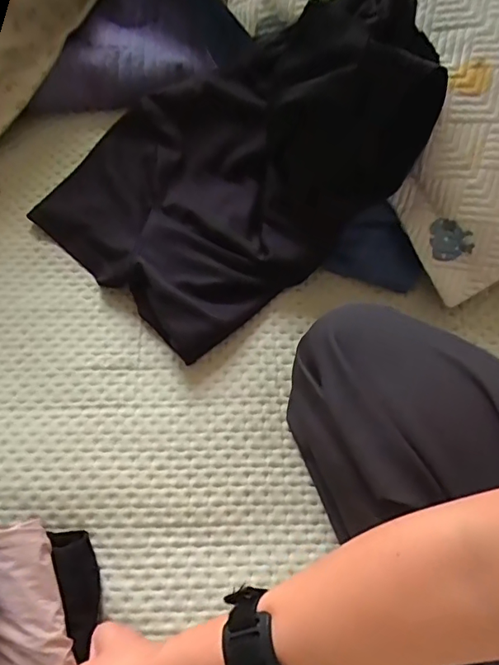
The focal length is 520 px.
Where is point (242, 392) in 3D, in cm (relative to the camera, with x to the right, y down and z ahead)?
(-0.7, 5.8, 50.1)

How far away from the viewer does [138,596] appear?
42.4 cm

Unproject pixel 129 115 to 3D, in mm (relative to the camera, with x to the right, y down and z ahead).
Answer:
(-144, -260, 625)

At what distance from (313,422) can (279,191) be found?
23.8 centimetres

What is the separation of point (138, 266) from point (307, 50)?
0.248 metres

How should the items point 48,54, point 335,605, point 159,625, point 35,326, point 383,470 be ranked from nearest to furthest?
point 335,605
point 383,470
point 159,625
point 35,326
point 48,54

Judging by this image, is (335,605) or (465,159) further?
(465,159)

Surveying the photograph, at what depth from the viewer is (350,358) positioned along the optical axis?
1.307 ft

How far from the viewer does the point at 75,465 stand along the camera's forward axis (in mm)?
465

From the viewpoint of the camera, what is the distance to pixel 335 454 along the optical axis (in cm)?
40.8

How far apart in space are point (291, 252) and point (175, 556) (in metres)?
0.310

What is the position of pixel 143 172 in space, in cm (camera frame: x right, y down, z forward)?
(-12.4, -18.5, 60.4)

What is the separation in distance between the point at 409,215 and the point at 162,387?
0.968ft

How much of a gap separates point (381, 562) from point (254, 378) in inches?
10.15

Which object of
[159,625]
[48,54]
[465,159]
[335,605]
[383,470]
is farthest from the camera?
[48,54]

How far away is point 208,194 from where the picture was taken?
56.7 cm

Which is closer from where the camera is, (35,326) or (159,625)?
(159,625)

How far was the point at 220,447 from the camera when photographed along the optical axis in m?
0.476

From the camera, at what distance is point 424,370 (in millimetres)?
384

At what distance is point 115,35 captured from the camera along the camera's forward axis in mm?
632

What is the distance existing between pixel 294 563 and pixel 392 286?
0.945ft

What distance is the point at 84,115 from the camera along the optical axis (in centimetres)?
64.4

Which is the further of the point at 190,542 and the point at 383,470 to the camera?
the point at 190,542
